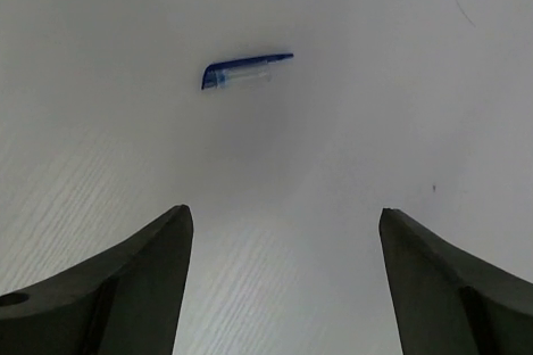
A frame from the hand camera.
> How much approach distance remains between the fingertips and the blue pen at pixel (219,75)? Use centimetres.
10.0 centimetres.
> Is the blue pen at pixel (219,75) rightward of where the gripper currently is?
No.
